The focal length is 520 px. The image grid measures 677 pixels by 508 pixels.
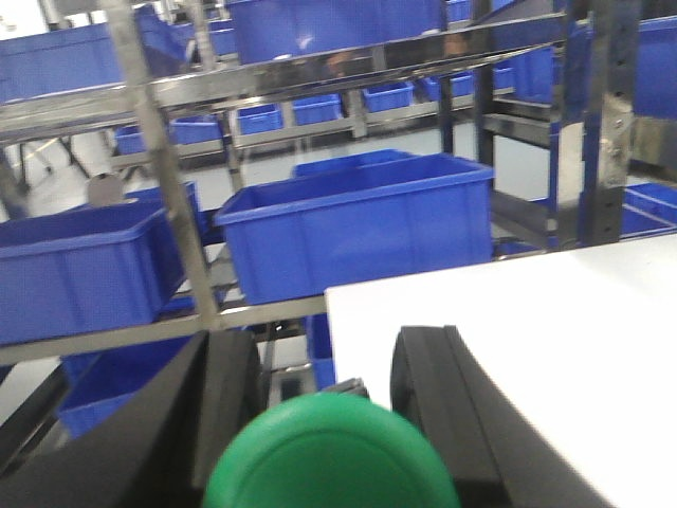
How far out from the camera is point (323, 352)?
134.3cm

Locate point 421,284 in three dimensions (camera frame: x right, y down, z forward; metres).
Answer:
(0.151, 0.083, 0.806)

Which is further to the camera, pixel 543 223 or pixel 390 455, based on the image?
pixel 543 223

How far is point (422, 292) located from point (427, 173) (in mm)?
465

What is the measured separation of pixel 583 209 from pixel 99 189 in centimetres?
123.1

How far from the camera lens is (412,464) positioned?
0.238ft

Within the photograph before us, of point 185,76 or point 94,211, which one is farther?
point 94,211

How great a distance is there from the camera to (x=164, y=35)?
122.6 cm

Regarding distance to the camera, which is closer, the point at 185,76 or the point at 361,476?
the point at 361,476

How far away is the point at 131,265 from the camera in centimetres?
88.3

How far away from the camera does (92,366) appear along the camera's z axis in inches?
55.89

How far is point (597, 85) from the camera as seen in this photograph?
0.84 metres

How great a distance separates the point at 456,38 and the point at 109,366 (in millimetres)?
1249

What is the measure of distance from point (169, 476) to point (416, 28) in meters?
1.18

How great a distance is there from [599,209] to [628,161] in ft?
0.31

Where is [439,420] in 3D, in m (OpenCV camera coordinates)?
(0.019, 0.031, 0.086)

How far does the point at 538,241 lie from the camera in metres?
1.03

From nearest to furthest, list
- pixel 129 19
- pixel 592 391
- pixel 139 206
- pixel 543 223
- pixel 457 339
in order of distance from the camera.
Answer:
pixel 457 339 < pixel 592 391 < pixel 129 19 < pixel 543 223 < pixel 139 206

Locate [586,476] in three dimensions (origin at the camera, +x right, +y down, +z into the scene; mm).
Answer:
(224, 209, 448)

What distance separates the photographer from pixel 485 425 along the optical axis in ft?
0.27

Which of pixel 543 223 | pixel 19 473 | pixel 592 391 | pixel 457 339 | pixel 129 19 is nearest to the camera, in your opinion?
pixel 19 473

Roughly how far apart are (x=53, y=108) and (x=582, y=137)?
0.82 meters

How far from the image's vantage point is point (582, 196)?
3.154ft
